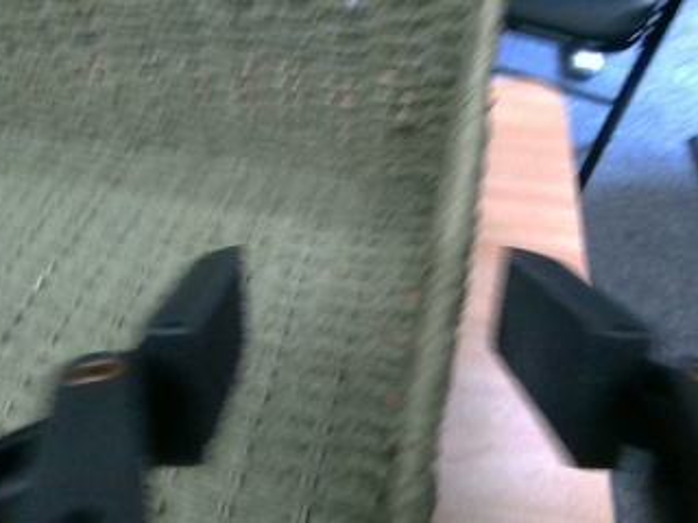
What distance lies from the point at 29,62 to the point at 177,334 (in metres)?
0.26

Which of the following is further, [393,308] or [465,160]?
[393,308]

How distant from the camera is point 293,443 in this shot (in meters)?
0.18

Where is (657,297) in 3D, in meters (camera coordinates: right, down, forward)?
(0.598, 0.070, 0.948)

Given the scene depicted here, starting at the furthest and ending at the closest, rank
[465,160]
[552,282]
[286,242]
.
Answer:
[286,242] → [465,160] → [552,282]

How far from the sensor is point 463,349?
0.688 ft

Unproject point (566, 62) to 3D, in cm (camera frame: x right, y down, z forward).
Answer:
(62.0, -57.2, 138.3)

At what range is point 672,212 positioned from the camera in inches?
42.39

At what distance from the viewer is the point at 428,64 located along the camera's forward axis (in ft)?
0.66

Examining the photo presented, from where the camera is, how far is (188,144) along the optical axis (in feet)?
0.87

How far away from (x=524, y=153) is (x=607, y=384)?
0.783 ft

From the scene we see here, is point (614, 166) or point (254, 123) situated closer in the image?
point (254, 123)

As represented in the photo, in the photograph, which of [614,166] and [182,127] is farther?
[614,166]

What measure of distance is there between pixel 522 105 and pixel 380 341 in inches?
7.83

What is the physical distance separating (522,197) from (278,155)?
0.14m

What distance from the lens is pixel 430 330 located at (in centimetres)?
9.0

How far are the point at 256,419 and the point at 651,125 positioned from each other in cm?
140.0

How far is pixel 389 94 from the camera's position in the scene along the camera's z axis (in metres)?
0.22

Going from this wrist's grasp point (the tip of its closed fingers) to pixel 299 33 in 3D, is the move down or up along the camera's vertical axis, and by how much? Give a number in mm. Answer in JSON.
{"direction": "up", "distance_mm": 105}

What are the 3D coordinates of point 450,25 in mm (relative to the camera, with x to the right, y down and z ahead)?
(40, -93, 188)

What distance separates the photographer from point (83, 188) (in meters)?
0.27

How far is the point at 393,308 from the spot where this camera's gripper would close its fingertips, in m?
0.11

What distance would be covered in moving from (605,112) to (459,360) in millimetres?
1274

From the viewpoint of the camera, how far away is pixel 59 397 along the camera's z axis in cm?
6.0

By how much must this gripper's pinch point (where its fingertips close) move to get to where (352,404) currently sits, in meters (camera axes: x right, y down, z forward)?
(-0.002, 0.051, 0.078)

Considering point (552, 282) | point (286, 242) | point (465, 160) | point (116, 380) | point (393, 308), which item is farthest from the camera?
point (286, 242)

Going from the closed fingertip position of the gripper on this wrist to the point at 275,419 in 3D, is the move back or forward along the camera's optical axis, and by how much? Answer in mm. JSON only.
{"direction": "forward", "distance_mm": 76}
